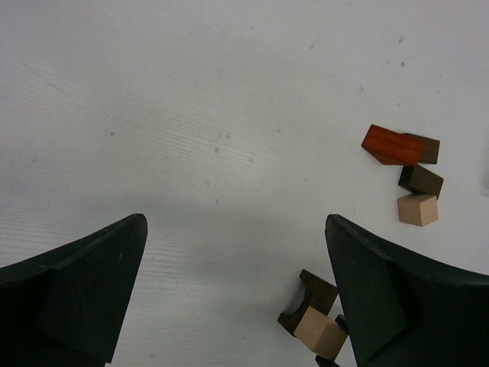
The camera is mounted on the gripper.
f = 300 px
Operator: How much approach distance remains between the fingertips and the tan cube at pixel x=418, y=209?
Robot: Approximately 0.12 m.
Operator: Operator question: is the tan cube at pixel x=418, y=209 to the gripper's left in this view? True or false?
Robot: false
